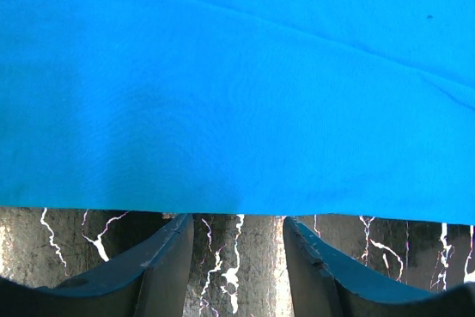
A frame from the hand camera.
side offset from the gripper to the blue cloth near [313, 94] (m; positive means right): 0.05
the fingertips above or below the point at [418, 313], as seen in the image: above
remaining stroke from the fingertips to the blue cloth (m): 0.11
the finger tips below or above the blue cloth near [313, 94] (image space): below
